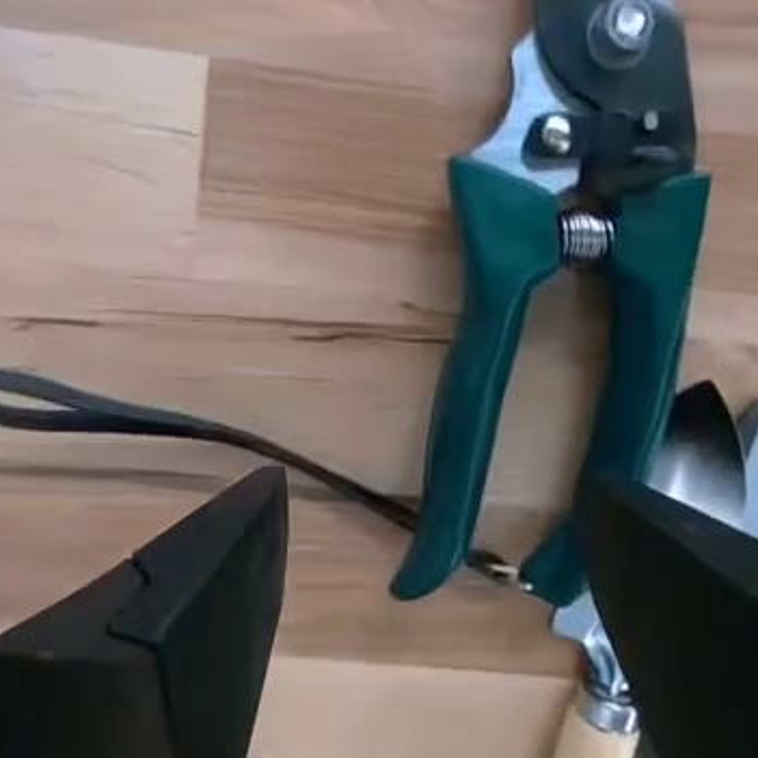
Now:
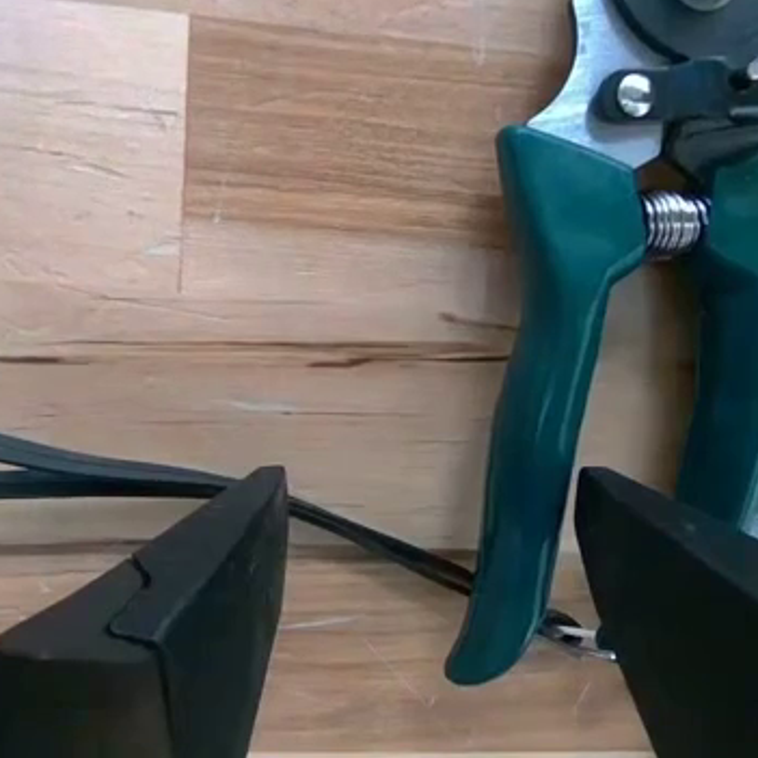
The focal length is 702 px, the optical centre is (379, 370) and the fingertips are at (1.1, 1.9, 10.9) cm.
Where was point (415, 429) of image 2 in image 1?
[375, 395]
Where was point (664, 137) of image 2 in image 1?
[581, 168]
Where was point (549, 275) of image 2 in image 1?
[480, 276]
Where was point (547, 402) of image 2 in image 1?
[473, 381]
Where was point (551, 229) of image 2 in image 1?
[483, 240]
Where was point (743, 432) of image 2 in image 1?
[640, 413]
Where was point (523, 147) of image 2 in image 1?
[463, 174]
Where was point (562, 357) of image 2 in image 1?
[489, 344]
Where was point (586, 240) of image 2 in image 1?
[511, 250]
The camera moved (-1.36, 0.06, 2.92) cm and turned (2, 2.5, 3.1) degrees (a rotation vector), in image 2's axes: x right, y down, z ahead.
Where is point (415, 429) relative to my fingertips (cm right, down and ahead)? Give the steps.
In image 1: (375, 395)
Lens distortion: small
With the camera's turn undone = (375, 395) rotated by (-2, -2.5, -3.1) degrees = (346, 421)
Parallax in x = 346 - 415 = -69 px
Pixels from centre = 346 - 379 = -33 px
Depth = (focal length * move right - pixels from centre * move ahead) / parallax = (702 * (-1.36) - (-33) * 2.92) / (-69) = (-954.72 - (-96.36)) / (-69) = -858.36 / (-69) = 12.4 cm
Right of the camera = (x - centre x) * depth / focal length = (415 - 379) * 12.4 / 702 = 0.6 cm
Down from the camera = (y - centre y) * depth / focal length = (429 - 370) * 12.4 / 702 = 1.0 cm
Offset = (right, down, depth) - fingertips = (0.6, 1.0, 12.4) - (1.1, 1.9, 10.9) = (-0.5, -0.9, 1.5) cm
If I closed now, would that point be between the fingertips? no
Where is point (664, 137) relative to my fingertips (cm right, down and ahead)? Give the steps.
In image 1: (581, 168)
Lens distortion: small
With the camera's turn undone = (581, 168) rotated by (-2, -2.5, -3.1) degrees = (536, 187)
Parallax in x = 536 - 664 = -128 px
Pixels from centre = 536 - 379 = 157 px
Depth = (focal length * move right - pixels from centre * move ahead) / parallax = (702 * (-1.36) - 157 * 2.92) / (-128) = (-954.72 - 458.44) / (-128) = -1413.16 / (-128) = 11.0 cm
Right of the camera = (x - centre x) * depth / focal length = (664 - 379) * 11.0 / 702 = 4.5 cm
Down from the camera = (y - centre y) * depth / focal length = (137 - 370) * 11.0 / 702 = -3.7 cm
Offset = (right, down, depth) - fingertips = (4.5, -3.7, 11.0) - (1.1, 1.9, 10.9) = (3.4, -5.6, 0.1) cm
If I closed now, would that point be between the fingertips? no
